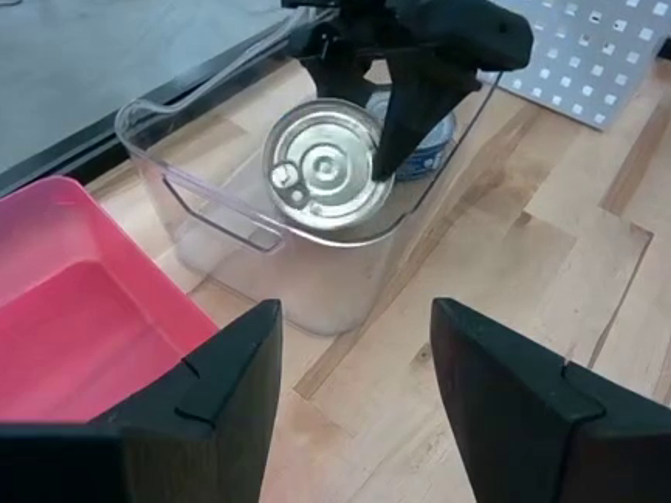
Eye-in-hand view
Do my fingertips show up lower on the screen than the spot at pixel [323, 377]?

No.

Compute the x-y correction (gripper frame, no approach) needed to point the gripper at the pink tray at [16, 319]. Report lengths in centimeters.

It's 19.5 centimeters left and 10.2 centimeters down.

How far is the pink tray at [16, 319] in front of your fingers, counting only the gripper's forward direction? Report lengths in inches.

Close to 6.8 inches.

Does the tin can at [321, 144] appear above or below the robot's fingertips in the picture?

In the picture, the tin can at [321, 144] is above the robot's fingertips.

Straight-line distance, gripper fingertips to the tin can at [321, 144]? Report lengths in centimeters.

About 22.8 centimeters.

